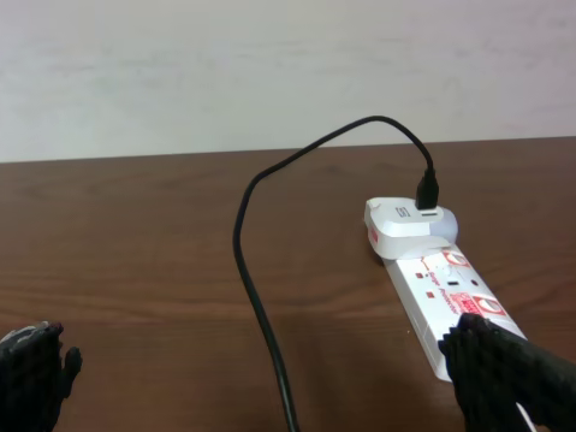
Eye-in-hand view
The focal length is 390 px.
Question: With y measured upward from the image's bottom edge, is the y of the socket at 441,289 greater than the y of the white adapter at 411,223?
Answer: no

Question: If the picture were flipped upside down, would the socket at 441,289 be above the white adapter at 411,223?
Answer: yes

